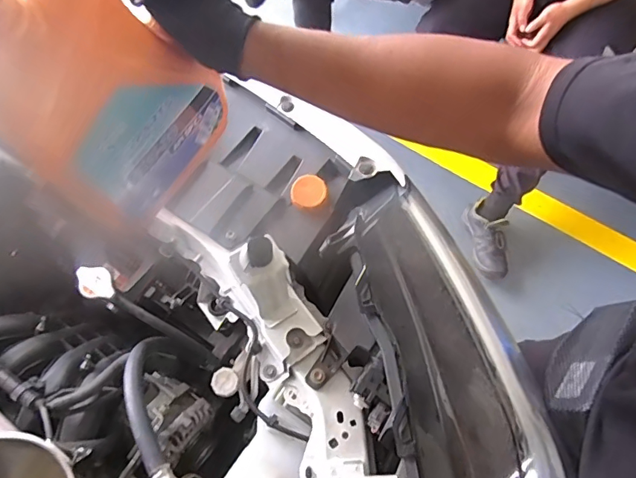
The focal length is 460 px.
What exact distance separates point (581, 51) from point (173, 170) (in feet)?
4.36

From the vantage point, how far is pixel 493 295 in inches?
57.08

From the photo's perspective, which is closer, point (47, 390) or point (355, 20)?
point (47, 390)

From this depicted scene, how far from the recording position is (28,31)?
29.9 centimetres

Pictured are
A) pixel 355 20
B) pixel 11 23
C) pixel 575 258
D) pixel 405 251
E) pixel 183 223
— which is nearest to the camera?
pixel 11 23

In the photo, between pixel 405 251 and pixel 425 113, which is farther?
pixel 405 251

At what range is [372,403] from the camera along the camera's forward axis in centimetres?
50.2

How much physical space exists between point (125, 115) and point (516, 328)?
1.34 metres

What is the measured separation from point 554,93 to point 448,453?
13.44 inches

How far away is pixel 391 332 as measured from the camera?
1.687ft

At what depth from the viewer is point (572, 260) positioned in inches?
56.44

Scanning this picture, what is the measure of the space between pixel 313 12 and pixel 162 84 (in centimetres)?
128.7

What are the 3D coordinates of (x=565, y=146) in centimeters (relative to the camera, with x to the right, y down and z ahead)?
(16.8, -6.3, 31.0)

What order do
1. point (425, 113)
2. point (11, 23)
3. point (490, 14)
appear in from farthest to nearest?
point (490, 14)
point (425, 113)
point (11, 23)

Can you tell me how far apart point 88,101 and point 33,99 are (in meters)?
0.04

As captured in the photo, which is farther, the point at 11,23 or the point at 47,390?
the point at 47,390

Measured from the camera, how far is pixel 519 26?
1.33m

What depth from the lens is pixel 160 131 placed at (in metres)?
0.46

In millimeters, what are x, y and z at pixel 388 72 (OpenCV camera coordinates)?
(57, -135, 372)

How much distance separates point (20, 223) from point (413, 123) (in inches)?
29.41

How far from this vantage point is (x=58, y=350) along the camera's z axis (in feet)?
2.32

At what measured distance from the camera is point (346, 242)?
1.867 ft

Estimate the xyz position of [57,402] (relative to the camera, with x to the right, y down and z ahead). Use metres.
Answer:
(-0.345, 0.217, 0.604)
